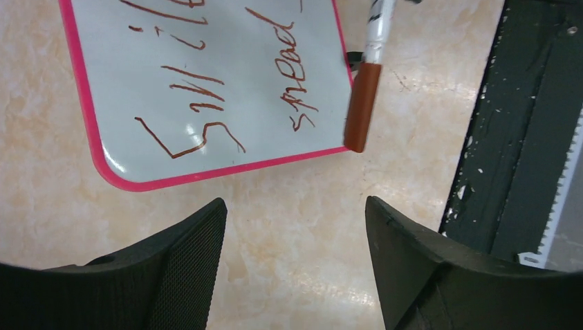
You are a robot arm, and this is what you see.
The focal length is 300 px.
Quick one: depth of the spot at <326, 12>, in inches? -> 13.8
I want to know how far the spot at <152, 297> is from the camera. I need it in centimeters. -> 7.3
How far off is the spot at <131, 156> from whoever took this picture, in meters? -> 0.192
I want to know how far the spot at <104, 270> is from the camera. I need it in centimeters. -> 6.3
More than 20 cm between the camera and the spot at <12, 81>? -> yes
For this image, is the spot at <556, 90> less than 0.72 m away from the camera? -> yes
